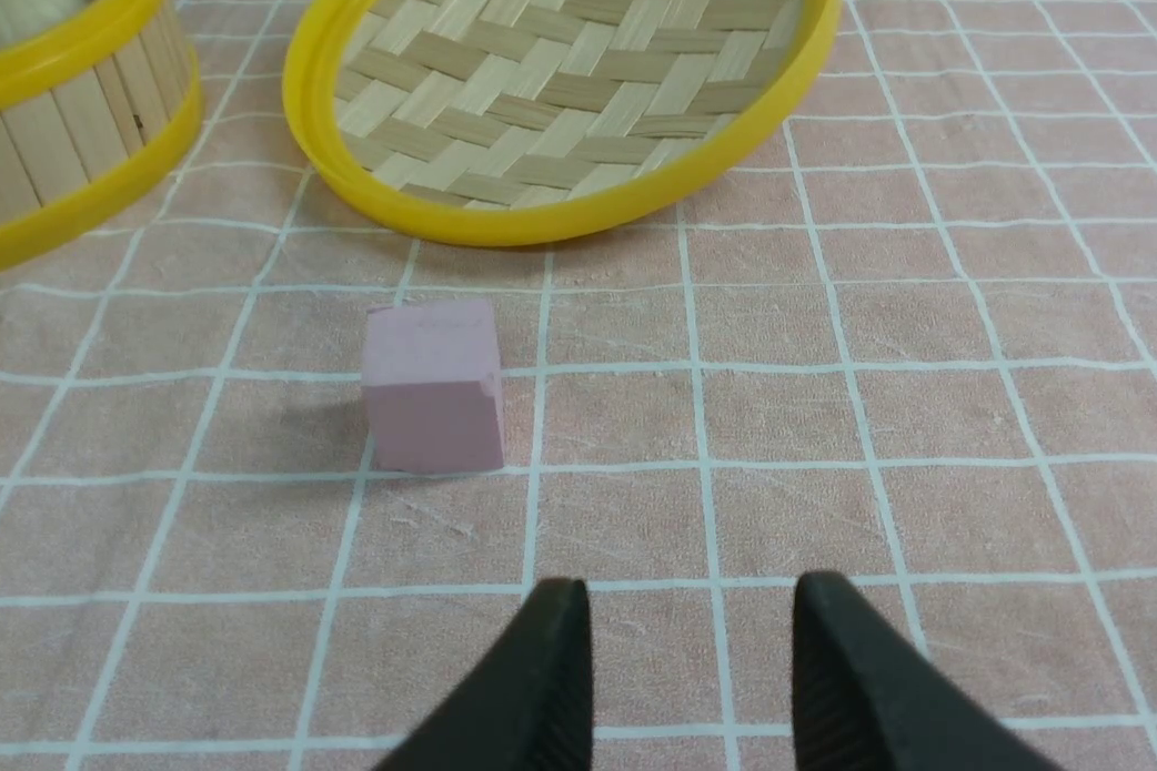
Prompt: Exceeds 8 centimeters in width: the pink cube? Yes or no?
Response: No

Prompt: Where along the depth axis is the pink cube, counting from the camera (cm)? Round it. Digits only.
Response: 26

